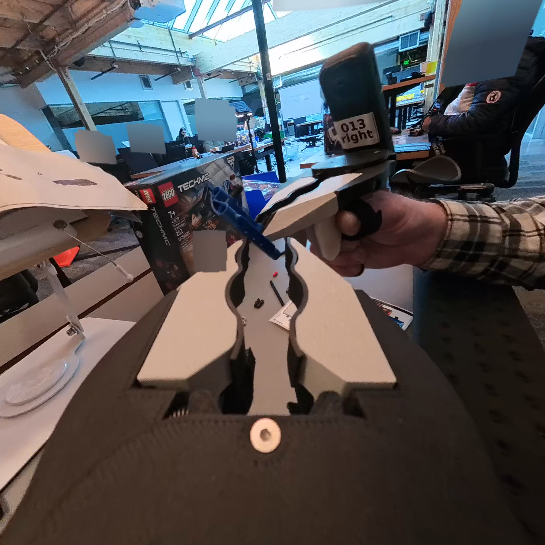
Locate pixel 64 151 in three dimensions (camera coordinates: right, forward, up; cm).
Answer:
(-268.4, 303.9, 156.4)

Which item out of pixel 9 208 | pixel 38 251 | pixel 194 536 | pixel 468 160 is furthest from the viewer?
pixel 468 160

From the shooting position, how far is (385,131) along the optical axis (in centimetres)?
22.2

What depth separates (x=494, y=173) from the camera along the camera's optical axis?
59.11 inches

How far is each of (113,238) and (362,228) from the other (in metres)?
3.838

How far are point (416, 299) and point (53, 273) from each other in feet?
1.436

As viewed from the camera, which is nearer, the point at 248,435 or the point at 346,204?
the point at 248,435

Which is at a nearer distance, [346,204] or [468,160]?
[346,204]

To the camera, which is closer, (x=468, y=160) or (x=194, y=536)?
(x=194, y=536)

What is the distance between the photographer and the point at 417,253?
27.0 cm

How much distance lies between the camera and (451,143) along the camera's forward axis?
1508 millimetres

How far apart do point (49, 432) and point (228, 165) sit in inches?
18.57

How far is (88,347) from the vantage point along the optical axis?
348mm

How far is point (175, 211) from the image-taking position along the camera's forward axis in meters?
0.350

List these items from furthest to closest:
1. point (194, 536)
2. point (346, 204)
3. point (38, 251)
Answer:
point (38, 251) → point (346, 204) → point (194, 536)

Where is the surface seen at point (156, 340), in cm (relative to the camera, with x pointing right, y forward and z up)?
(-3.5, 7.4, -2.0)

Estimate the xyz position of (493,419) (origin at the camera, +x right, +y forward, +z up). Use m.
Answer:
(0.156, 0.179, -0.104)

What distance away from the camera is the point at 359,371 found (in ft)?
0.218

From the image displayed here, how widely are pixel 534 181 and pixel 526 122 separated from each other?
152.9 centimetres

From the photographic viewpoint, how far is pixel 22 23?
160.79 inches

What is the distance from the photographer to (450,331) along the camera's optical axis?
24.8 cm

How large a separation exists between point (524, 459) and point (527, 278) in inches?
7.88

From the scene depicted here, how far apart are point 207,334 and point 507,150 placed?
2083 mm
